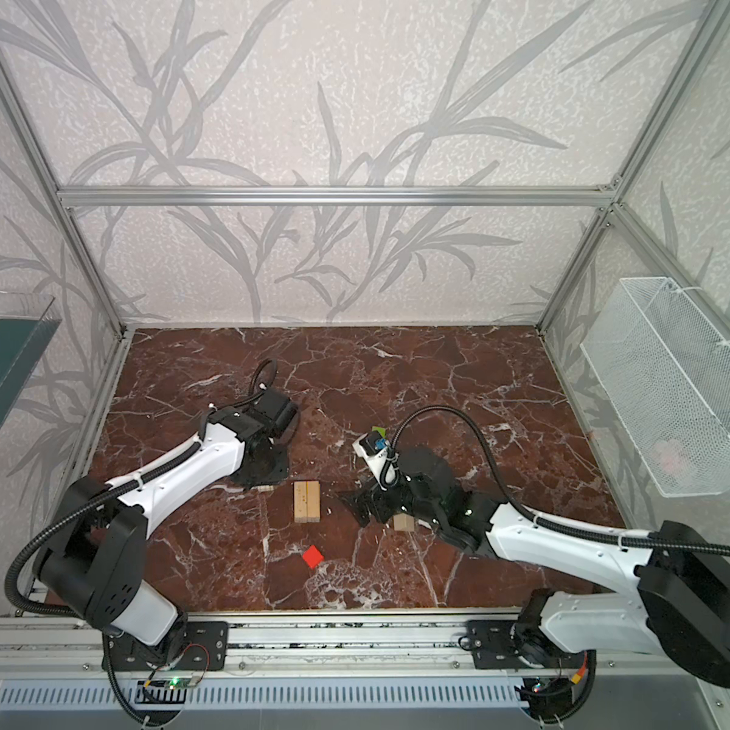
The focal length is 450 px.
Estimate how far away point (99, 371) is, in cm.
119.7
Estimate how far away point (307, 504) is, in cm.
88.8
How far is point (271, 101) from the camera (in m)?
0.847
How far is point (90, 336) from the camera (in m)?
1.155
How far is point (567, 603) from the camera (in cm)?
61.7
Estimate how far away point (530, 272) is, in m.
1.158
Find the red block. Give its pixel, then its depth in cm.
(312, 556), 84.9 cm
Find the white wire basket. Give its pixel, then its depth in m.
(711, 436), 0.619 m
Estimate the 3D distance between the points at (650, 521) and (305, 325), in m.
0.905
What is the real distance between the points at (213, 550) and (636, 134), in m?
1.169
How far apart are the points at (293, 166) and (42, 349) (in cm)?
59.9
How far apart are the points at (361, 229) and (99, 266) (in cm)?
65.3
